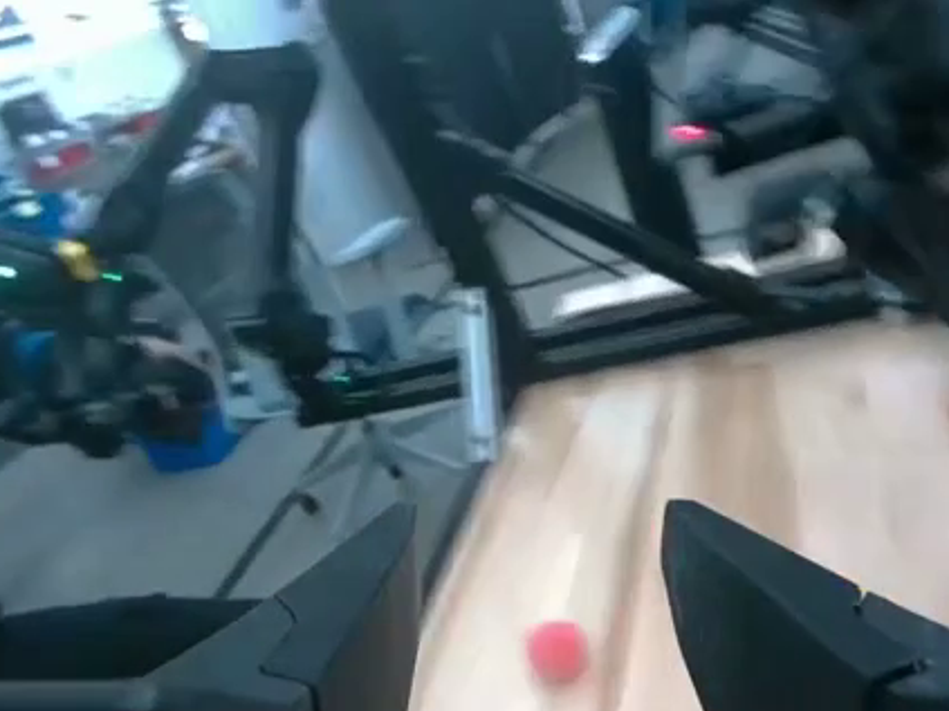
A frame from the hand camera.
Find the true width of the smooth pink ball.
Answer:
roughly 1.3 inches
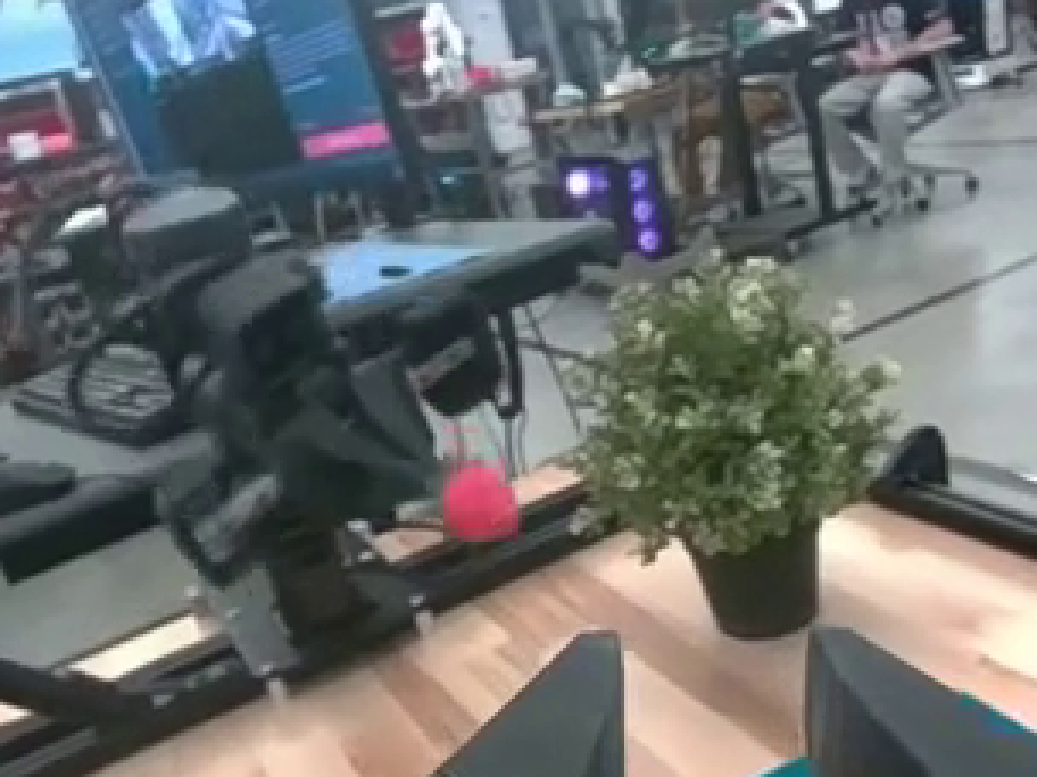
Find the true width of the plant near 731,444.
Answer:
roughly 6.3 inches
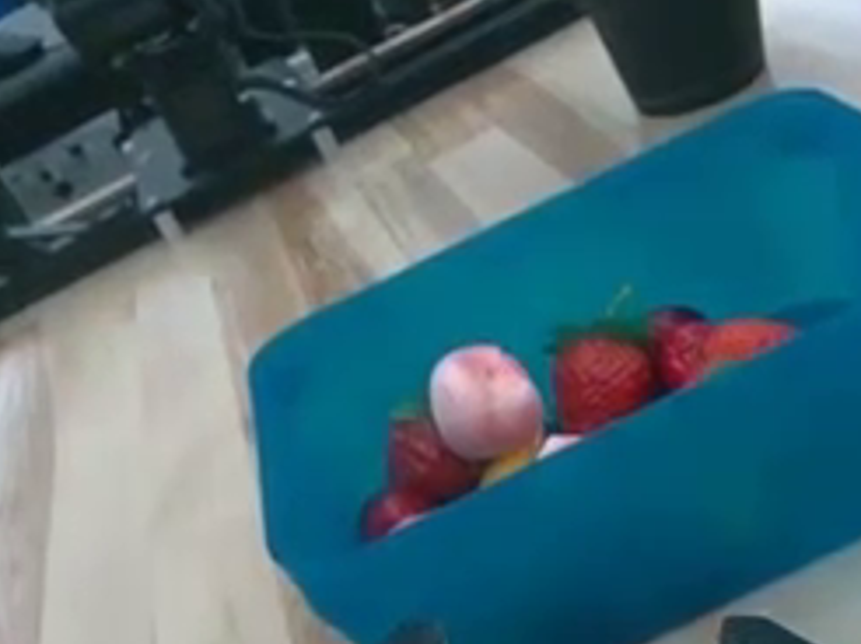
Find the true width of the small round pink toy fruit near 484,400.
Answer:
roughly 1.2 inches
